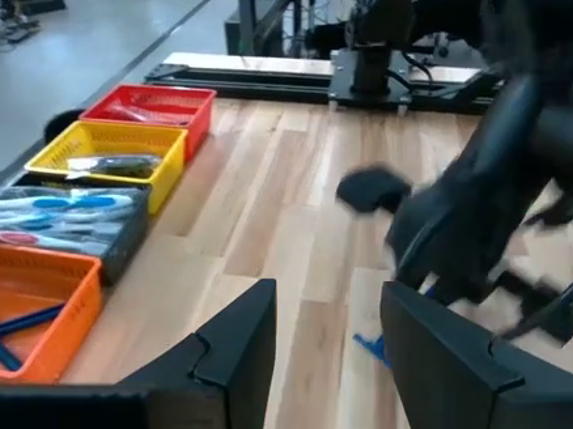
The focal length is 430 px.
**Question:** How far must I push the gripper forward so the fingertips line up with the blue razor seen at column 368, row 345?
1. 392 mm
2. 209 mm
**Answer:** 2. 209 mm

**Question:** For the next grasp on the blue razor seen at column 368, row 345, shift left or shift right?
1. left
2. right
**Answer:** 2. right

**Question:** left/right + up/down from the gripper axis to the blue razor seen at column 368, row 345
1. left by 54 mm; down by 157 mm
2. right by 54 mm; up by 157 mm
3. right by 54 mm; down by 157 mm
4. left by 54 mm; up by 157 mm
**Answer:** 3. right by 54 mm; down by 157 mm

